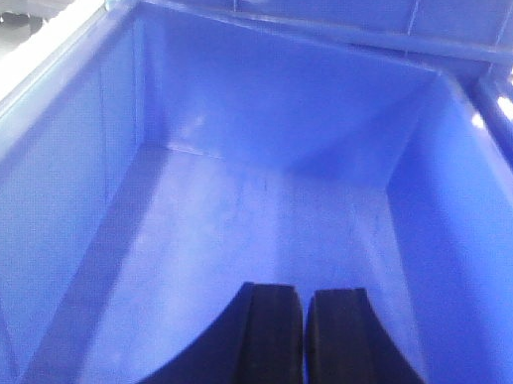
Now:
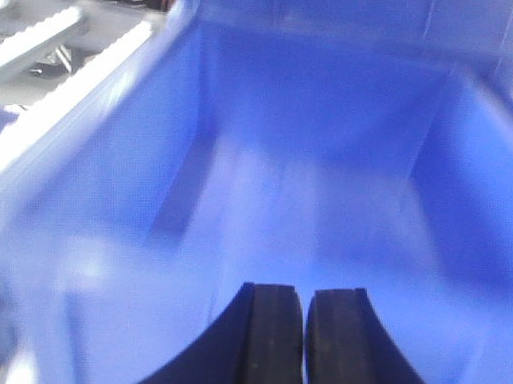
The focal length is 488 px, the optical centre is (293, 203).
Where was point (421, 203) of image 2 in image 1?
[397, 224]
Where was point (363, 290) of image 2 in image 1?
on the gripper
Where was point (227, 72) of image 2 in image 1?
[178, 67]
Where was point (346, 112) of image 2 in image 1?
[317, 116]
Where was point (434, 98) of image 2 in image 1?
[417, 103]
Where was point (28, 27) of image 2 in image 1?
out of view
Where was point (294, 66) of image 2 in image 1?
[257, 63]
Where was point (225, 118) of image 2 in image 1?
[177, 119]
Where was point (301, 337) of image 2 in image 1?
on the gripper
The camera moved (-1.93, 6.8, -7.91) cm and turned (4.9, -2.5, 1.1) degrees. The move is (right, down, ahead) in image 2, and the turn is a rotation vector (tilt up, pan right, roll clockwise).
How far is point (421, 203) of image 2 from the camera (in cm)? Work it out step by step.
In image 1: (397, 224)
Lens distortion: small
Corrected for the turn = (397, 224) rotated by (-4.9, 2.5, -1.1) degrees = (421, 264)
Shift in y = 264 - 203 = 61 px
Pixels from centre = 264 - 203 = 61 px
Depth = (focal length × move down - pixels from centre × move ahead) / shift = (488 × 6.8 - 61 × (-7.91)) / 61 = (3318.4 - (-482.51)) / 61 = 3800.91 / 61 = 62.3 cm
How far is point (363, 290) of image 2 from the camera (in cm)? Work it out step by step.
In image 1: it moves with the camera, so can't triangulate
Depth ≈ 11.7 cm
